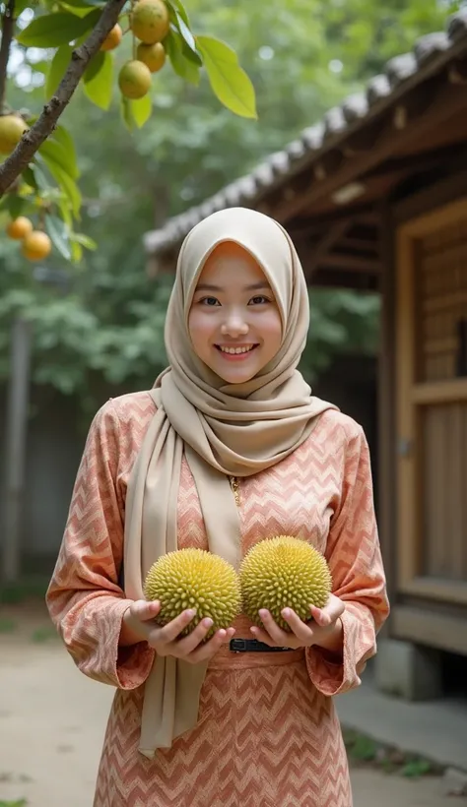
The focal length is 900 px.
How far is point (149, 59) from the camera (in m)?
1.805
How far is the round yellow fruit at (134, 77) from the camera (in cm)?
178.9
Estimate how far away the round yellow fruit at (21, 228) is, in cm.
237.5
